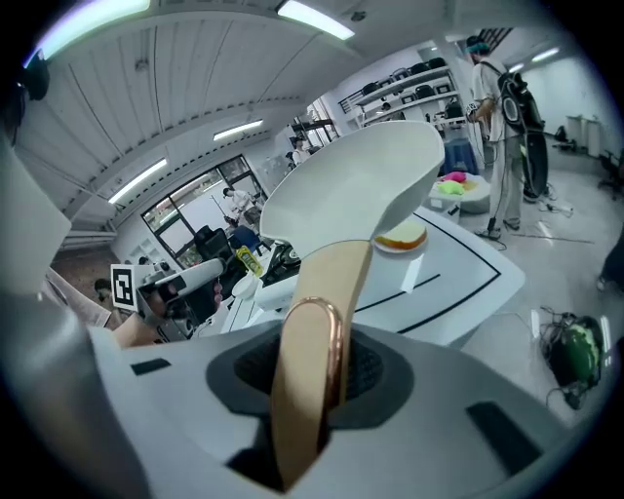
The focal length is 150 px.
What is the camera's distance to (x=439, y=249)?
0.29 metres

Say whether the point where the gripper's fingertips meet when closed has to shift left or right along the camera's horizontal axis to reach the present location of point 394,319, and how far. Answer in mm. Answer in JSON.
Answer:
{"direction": "right", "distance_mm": 159}

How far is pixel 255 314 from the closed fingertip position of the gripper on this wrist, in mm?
389

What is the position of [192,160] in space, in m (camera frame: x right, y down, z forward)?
(-3.146, -2.282, 2.908)

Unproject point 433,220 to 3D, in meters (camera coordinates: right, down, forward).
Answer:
(0.363, -0.079, 0.367)

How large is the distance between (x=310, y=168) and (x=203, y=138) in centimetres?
387.4

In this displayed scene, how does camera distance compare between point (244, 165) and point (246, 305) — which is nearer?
point (246, 305)

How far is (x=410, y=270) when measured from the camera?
295 mm

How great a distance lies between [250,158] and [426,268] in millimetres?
4920

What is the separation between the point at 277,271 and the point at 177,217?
182.67 inches

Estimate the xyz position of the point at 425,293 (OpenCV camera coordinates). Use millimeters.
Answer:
(220, 91, 239)

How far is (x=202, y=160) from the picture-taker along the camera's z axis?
10.222ft

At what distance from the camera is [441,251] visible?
282 millimetres

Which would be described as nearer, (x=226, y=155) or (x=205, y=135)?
(x=205, y=135)

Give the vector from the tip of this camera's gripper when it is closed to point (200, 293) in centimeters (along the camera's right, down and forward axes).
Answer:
(-16.3, 1.8, 8.1)

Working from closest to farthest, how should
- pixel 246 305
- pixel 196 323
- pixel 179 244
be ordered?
pixel 196 323
pixel 246 305
pixel 179 244

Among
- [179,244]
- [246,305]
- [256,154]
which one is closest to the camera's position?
[246,305]

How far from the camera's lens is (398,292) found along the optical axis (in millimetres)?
273

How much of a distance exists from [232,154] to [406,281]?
194.84 inches

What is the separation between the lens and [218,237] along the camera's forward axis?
5.545 ft

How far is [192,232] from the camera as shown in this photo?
3.48m

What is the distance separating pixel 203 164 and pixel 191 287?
15.491 feet

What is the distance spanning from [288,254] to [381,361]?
0.39 m

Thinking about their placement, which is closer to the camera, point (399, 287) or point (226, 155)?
point (399, 287)

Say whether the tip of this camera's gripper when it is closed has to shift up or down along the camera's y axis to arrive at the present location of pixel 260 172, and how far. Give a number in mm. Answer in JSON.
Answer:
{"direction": "up", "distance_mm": 2274}

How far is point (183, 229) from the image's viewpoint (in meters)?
3.33

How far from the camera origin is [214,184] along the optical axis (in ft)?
11.96
